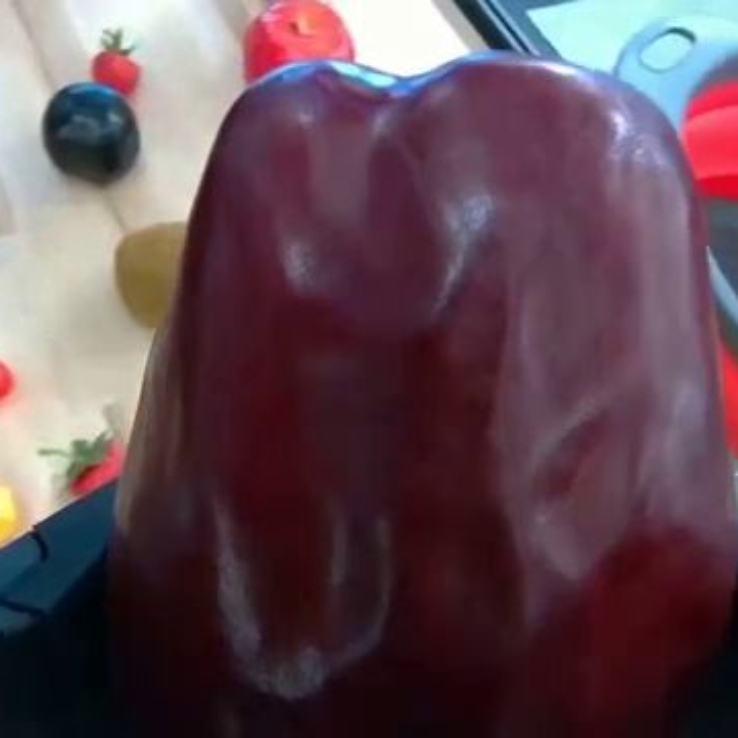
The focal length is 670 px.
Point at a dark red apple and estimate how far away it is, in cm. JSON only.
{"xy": [425, 370], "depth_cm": 6.0}
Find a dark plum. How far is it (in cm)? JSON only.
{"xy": [89, 126], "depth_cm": 39.7}
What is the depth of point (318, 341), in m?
0.062
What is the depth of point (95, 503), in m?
0.083
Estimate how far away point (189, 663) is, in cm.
6.1
